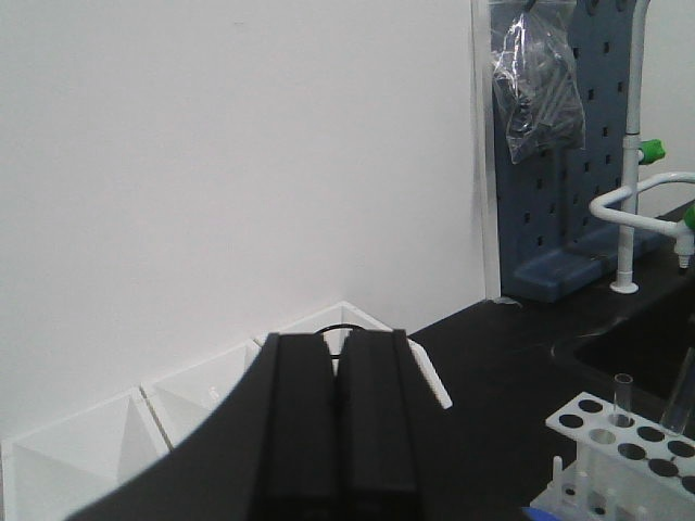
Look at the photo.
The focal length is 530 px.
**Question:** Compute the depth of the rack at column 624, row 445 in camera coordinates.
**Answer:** 50.1 cm.

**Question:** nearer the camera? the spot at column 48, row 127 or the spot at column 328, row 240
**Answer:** The spot at column 48, row 127.

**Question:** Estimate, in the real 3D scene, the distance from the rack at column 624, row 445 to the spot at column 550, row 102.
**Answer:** 54.8 cm.

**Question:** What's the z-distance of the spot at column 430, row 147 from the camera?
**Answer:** 85.9 cm.

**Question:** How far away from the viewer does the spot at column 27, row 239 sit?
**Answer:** 57.9 cm.

